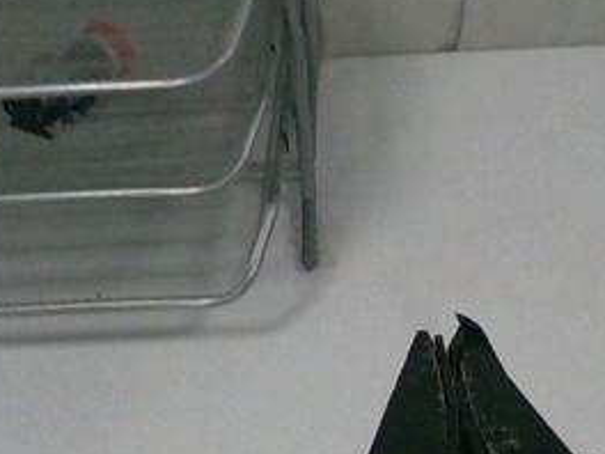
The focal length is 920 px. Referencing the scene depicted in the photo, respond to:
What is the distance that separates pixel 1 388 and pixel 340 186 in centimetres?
24.5

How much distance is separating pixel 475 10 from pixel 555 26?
0.07m

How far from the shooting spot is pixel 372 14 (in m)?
0.71

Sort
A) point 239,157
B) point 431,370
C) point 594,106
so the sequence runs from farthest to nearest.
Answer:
point 594,106 > point 239,157 > point 431,370

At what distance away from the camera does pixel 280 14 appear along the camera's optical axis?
0.51 m

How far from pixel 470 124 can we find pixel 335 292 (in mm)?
202

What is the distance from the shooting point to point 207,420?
18.33 inches

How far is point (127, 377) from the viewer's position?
0.49 meters

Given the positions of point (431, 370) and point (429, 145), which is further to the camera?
point (429, 145)

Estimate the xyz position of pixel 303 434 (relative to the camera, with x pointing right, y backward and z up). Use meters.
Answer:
(0.001, -0.454, -0.100)

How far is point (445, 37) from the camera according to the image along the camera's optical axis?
72.1 cm

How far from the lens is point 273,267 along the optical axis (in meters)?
0.55

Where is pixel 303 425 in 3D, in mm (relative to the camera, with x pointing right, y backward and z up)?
(1, -458, -96)

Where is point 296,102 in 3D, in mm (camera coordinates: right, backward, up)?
(-3, -523, 72)

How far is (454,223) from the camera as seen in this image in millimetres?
574

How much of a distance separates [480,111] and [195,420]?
0.34 meters

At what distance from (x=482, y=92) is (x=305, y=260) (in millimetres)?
239

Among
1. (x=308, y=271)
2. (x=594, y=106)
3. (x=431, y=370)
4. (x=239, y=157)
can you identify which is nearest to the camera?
(x=431, y=370)

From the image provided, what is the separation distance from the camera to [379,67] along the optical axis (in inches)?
29.06

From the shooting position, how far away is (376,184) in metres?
0.61

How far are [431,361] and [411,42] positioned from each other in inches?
25.97

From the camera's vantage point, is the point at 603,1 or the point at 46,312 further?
the point at 603,1

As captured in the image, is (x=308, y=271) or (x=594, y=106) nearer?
(x=308, y=271)
